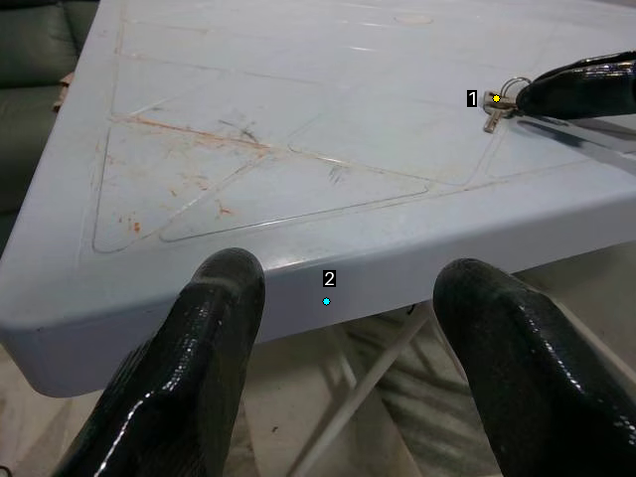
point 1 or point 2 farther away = point 1
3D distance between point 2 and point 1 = 21.5 cm
